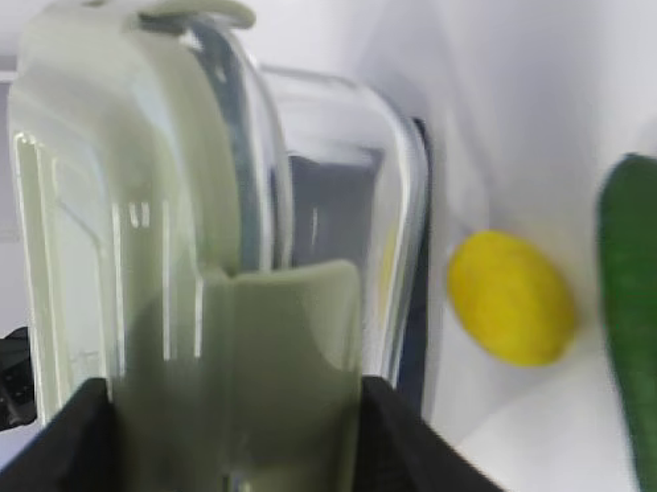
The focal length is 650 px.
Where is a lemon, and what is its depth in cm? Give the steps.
Position in the image: (513, 300)
Endpoints: (459, 247), (563, 351)
Size in the image = sqrt((563 - 459)^2 + (351 - 247)^2) = 147 px
Physical size ≈ 6.4 cm
Distance from the camera = focal length * physical size / size in the image = 650 * 6.4 / 147 = 28.3 cm
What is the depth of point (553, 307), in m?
0.276
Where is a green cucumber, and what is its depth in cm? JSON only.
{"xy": [629, 195], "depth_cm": 23.5}
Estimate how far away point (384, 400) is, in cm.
10.5
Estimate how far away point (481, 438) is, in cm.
36.3
